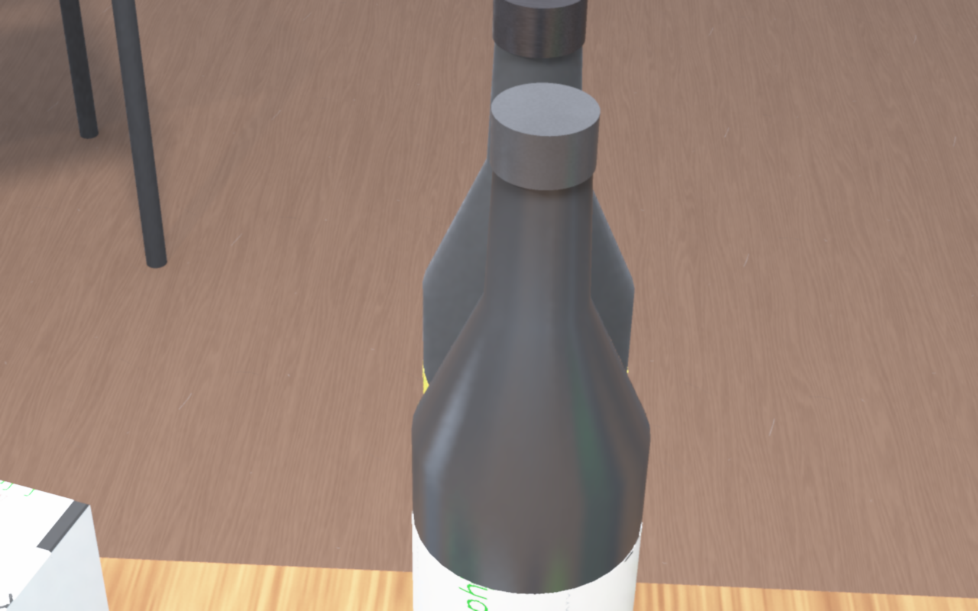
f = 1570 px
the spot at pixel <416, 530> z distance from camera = 51 cm
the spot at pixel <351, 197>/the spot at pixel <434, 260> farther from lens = the spot at pixel <351, 197>
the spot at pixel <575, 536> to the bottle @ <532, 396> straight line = 5 cm
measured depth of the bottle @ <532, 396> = 46 cm
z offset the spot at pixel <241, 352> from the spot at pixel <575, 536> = 150 cm
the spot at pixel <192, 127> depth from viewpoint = 244 cm
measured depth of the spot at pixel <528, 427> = 46 cm
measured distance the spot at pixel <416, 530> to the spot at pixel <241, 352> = 150 cm
